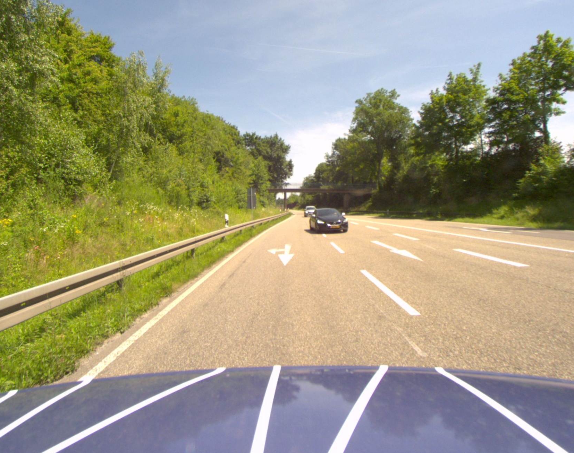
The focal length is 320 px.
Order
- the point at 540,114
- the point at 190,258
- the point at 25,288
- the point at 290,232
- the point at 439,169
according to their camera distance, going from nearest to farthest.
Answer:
the point at 25,288 → the point at 190,258 → the point at 290,232 → the point at 540,114 → the point at 439,169

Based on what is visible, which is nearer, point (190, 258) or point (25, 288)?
point (25, 288)

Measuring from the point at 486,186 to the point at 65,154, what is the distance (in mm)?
33576

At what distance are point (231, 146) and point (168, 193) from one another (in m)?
40.2

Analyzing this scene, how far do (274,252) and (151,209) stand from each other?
780 centimetres

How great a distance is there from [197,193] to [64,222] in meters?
14.9

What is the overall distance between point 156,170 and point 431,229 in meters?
19.8

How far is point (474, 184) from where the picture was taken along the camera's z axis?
31666mm

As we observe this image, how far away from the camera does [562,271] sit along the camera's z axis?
23.9 ft

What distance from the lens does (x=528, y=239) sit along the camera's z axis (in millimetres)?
12950

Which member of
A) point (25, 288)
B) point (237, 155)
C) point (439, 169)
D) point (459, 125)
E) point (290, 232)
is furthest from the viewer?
point (237, 155)

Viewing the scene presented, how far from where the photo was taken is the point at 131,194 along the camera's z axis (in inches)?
625

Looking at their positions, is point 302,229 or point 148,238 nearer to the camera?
point 148,238

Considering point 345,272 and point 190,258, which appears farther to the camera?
point 190,258

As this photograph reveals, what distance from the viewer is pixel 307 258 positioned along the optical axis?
9.98 m

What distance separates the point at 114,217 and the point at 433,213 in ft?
105

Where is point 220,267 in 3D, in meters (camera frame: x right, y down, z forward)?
(-1.93, 1.17, 9.13)

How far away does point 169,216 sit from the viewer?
17.9m

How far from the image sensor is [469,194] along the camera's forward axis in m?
32.1

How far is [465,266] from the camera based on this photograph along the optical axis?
27.0ft

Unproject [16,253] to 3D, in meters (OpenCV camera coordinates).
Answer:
(-6.22, 0.62, 7.11)

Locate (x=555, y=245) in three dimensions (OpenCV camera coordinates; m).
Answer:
(9.04, 0.63, 11.03)

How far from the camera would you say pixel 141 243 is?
1201 centimetres
